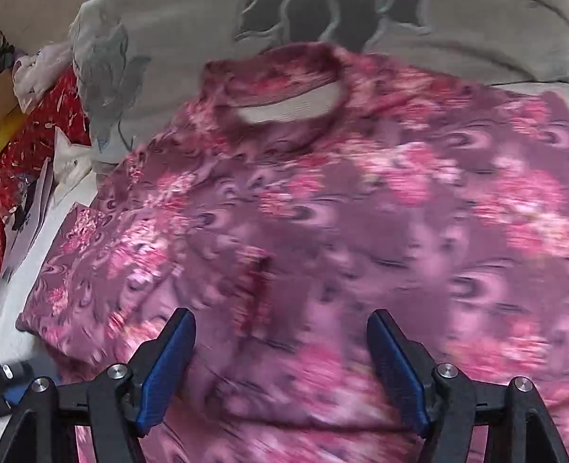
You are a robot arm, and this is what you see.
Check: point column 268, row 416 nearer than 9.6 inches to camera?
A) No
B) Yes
B
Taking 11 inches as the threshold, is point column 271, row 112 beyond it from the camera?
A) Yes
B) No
B
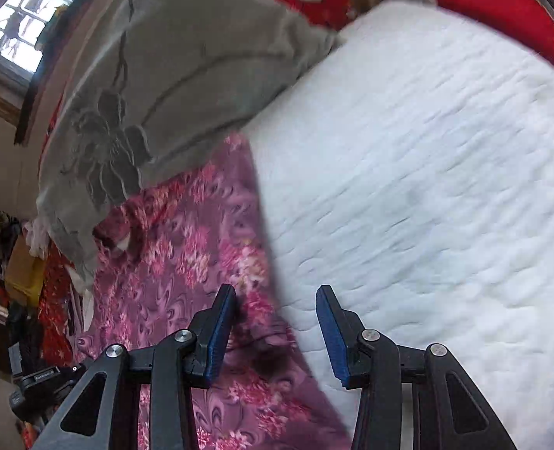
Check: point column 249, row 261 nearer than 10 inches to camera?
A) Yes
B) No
A
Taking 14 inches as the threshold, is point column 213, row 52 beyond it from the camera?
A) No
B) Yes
A
